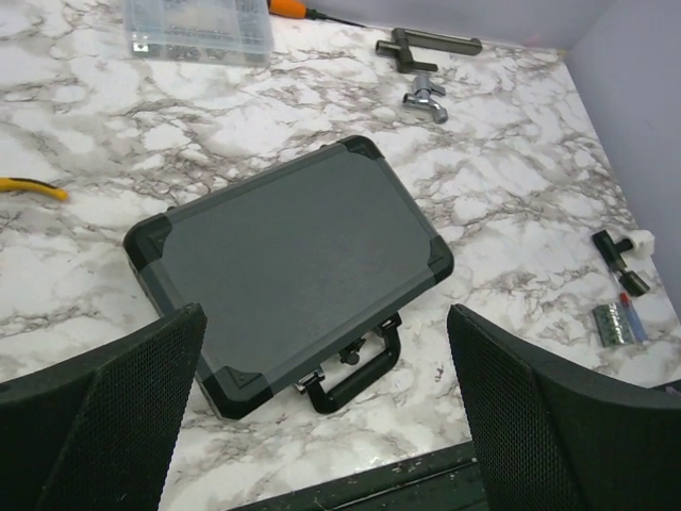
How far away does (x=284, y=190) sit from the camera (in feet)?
1.522

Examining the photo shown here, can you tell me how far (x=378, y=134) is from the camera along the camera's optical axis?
673 mm

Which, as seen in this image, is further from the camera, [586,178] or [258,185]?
[586,178]

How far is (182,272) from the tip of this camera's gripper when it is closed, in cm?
28.8

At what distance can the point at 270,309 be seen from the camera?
1.349 ft

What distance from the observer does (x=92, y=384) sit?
83 mm

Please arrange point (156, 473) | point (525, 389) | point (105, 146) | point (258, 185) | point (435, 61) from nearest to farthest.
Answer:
point (525, 389)
point (156, 473)
point (258, 185)
point (105, 146)
point (435, 61)

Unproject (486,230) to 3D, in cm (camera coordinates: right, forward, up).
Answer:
(23.2, 67.7, 4.9)

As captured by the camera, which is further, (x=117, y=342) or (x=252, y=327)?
(x=252, y=327)

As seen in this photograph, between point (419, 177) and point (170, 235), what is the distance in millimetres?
408

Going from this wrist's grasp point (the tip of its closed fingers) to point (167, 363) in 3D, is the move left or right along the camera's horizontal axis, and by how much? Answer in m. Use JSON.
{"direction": "left", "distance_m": 0.044}

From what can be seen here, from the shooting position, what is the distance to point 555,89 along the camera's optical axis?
87.9 cm

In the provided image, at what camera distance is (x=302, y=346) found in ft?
1.337

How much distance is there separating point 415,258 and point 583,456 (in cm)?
42.5

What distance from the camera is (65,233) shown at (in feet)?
1.543

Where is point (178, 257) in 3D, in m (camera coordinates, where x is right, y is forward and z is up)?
(-0.160, 0.401, 0.003)

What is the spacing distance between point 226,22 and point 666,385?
915 mm

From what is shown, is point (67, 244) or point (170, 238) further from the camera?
point (67, 244)

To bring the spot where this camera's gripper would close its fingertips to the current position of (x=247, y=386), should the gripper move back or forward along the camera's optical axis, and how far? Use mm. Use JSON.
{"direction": "forward", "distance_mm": 228}

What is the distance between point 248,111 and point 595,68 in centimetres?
77.6

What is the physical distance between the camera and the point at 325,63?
0.690 m

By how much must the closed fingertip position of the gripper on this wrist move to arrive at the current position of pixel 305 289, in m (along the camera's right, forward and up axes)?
(-0.033, 0.282, -0.010)

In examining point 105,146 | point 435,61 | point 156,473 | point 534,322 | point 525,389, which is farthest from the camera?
point 435,61

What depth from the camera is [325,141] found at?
0.634 metres

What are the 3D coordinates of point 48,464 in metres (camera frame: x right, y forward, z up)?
(-0.051, 0.071, -0.035)

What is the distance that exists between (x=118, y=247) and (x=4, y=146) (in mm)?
178

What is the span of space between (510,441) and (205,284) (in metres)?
0.349
